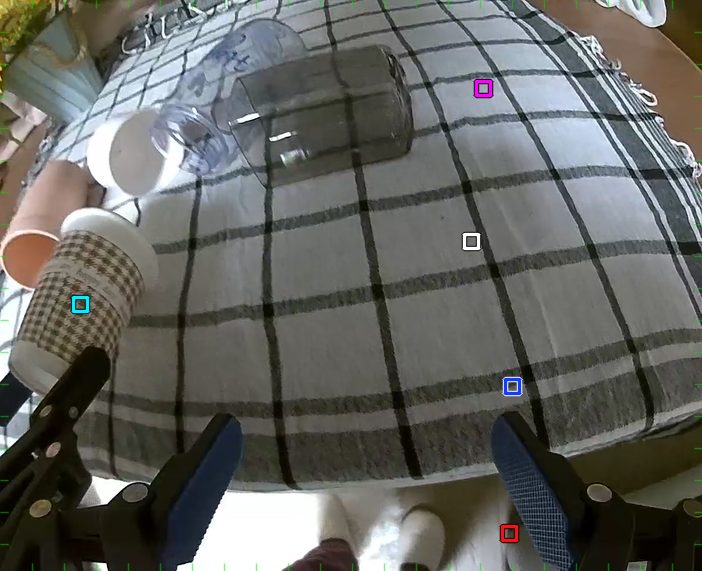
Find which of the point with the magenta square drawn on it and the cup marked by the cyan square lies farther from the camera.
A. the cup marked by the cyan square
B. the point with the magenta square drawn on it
B. the point with the magenta square drawn on it
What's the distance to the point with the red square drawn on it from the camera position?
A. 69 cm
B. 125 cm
A. 69 cm
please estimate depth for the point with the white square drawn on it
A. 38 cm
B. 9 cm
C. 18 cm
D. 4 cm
C. 18 cm
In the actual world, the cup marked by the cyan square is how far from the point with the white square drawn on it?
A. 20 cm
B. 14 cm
A. 20 cm
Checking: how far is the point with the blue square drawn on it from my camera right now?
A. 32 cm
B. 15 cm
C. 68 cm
B. 15 cm
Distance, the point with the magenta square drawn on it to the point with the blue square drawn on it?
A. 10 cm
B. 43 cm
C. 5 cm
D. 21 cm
D. 21 cm
